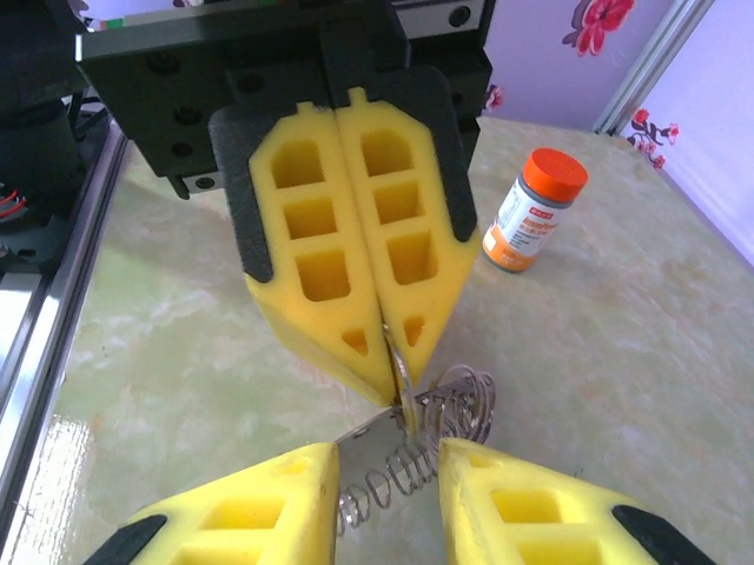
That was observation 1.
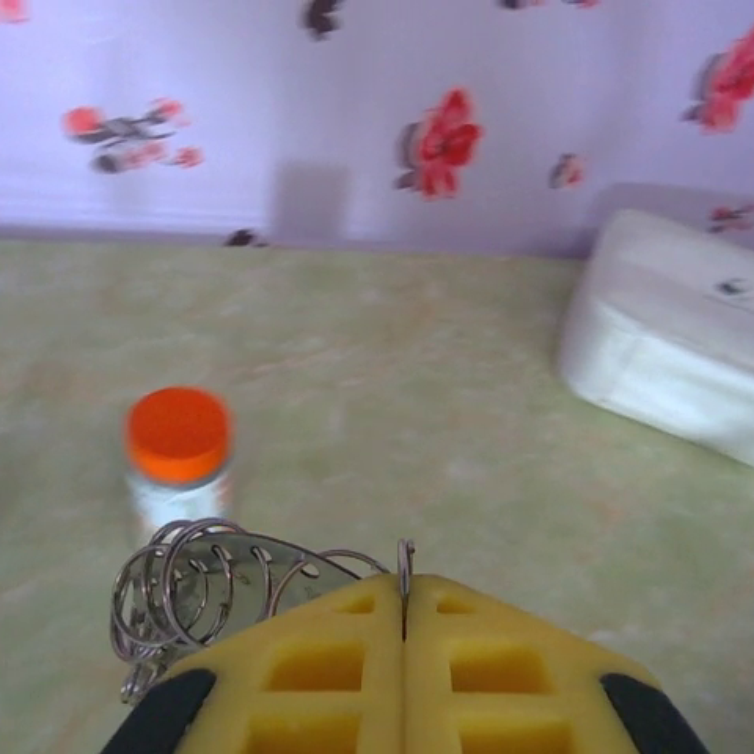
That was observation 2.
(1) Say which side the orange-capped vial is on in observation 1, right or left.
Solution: right
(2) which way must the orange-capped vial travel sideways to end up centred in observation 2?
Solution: right
